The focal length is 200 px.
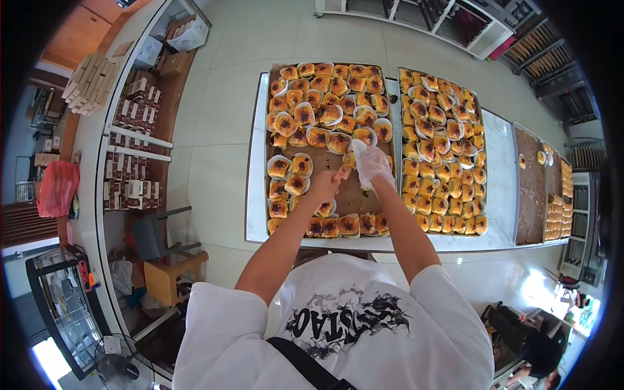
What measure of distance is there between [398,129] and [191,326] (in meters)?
0.717

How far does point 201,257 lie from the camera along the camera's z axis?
143.8 cm

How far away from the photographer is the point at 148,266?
983 mm

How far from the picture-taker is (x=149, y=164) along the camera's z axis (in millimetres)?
1470

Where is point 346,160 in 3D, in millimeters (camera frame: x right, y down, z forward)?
(112, -140, 557)

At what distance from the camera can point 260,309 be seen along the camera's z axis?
0.284m

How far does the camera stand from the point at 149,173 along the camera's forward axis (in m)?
1.466

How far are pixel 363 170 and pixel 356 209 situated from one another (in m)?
0.150

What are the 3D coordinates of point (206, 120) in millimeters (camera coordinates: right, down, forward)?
(-870, -766, 1445)

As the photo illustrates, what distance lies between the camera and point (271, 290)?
0.352 metres

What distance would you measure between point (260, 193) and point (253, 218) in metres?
0.085

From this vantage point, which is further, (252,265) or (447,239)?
(447,239)

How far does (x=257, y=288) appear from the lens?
0.330 m

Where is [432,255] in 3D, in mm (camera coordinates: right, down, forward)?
(245, 90, 329)

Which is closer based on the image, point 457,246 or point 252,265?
point 252,265

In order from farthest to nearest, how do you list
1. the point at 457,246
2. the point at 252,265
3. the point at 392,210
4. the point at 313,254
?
the point at 313,254 > the point at 457,246 > the point at 392,210 > the point at 252,265

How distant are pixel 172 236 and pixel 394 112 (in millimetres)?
1893

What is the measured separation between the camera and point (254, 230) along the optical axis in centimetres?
62.2

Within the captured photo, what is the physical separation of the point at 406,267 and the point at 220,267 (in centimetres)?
154.0

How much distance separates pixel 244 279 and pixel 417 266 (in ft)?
1.066

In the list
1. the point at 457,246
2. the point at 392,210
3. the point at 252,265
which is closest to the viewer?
the point at 252,265

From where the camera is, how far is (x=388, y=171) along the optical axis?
1.613 feet

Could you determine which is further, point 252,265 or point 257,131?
point 257,131
